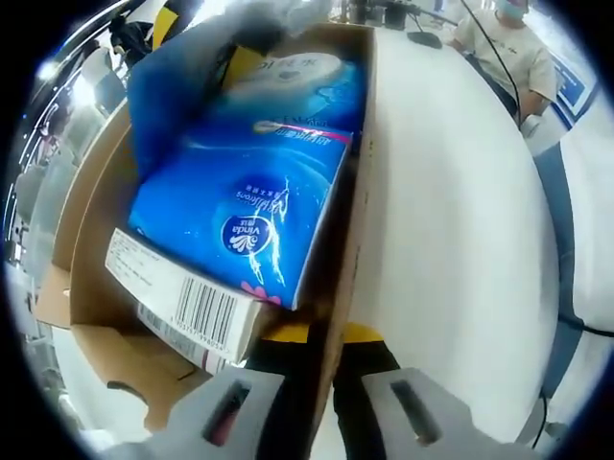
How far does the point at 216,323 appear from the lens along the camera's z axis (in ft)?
0.213

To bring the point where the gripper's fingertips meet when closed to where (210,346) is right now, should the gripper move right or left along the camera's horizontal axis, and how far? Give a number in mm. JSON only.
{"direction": "left", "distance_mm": 39}

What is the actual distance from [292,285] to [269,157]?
58mm

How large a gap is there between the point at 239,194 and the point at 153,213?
0.059 metres

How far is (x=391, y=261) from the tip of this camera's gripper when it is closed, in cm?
6.0

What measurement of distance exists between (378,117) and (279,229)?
16.1 cm

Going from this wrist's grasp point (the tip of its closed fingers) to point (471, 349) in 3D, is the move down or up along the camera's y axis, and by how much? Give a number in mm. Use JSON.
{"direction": "down", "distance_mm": 36}

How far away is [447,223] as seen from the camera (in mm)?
131

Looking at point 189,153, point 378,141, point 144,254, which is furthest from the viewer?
point 378,141

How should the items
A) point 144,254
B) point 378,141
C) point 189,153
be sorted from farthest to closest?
point 378,141
point 189,153
point 144,254

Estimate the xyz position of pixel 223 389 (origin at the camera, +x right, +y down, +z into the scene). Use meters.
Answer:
(-0.029, 0.048, 0.043)

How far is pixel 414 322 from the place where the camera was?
4.39 inches

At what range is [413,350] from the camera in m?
0.106

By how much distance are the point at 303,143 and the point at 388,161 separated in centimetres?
8.8

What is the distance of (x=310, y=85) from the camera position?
0.115 m

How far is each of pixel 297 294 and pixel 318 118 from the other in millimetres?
107

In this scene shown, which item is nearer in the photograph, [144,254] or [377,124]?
[144,254]

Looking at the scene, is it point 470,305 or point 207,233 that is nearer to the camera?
point 207,233

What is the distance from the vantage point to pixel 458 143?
156mm

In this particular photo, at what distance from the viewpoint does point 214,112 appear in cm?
11.1

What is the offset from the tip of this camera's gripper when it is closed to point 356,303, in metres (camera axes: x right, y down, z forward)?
(0.026, -0.007, -0.006)

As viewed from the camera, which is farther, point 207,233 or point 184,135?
point 184,135

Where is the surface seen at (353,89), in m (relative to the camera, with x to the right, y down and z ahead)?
(0.026, -0.107, 0.121)

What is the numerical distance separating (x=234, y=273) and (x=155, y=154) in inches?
4.21

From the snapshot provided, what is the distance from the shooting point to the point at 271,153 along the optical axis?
8.9 cm

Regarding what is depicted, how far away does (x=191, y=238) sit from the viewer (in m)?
0.080

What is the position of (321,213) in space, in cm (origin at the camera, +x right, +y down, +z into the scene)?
(0.2, -0.8, 8.2)
